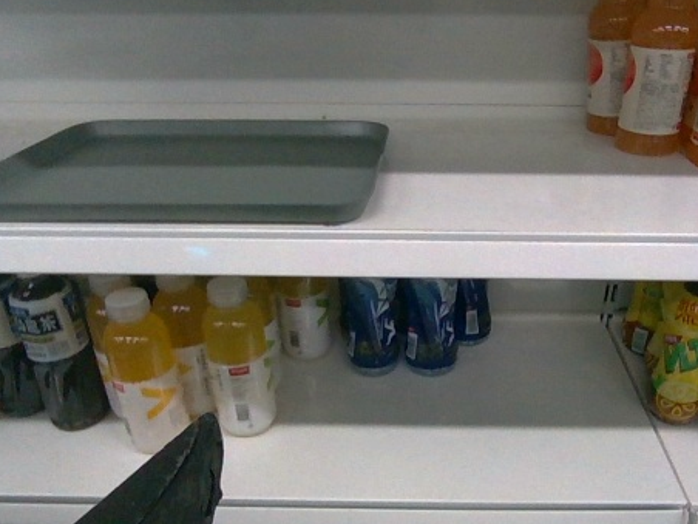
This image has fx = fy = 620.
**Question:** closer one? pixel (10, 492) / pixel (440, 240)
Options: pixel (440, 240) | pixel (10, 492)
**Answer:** pixel (440, 240)

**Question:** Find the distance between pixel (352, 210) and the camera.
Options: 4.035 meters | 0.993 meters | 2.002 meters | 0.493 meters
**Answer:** 0.493 meters

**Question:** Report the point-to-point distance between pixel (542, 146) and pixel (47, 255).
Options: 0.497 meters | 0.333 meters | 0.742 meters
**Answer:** 0.497 meters

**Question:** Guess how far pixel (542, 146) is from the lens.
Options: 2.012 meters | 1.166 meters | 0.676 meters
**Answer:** 0.676 meters

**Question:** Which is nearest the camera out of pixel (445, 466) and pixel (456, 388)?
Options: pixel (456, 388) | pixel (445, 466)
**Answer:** pixel (445, 466)

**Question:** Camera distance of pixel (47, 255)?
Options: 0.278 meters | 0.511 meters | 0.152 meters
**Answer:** 0.511 meters

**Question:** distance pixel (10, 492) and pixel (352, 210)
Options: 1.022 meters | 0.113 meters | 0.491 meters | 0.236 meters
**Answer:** 0.491 meters

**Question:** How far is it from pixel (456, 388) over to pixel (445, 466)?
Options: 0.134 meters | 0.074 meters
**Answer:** 0.134 meters

